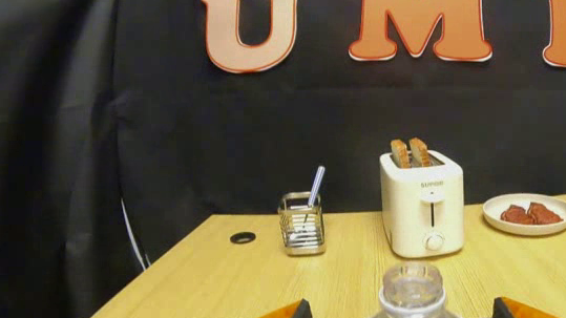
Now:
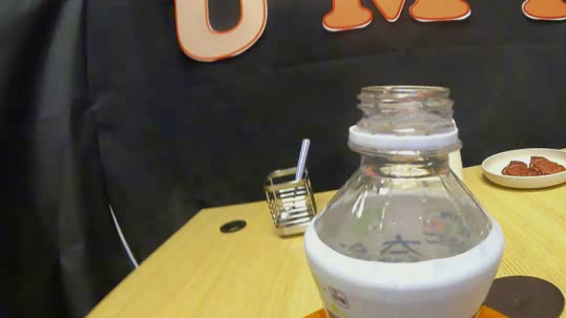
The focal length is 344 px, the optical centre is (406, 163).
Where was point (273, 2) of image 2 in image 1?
[303, 23]
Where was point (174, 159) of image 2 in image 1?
[190, 163]
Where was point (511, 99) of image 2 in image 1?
[520, 141]
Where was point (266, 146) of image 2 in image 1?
[281, 161]
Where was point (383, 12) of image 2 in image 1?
[408, 46]
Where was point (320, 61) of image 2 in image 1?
[342, 87]
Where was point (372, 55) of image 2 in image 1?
[392, 87]
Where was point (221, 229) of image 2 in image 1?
[231, 239]
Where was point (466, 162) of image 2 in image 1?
[468, 200]
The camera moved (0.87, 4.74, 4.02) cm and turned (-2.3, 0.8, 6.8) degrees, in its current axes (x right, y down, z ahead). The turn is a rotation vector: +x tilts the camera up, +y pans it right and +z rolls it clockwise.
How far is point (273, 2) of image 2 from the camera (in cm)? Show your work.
Match in image 1: (303, 23)
Lens distortion: too large to triangulate
Depth ≈ 65.6 cm
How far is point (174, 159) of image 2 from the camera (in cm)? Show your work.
Match in image 1: (190, 163)
Lens distortion: too large to triangulate
Depth ≈ 71.4 cm
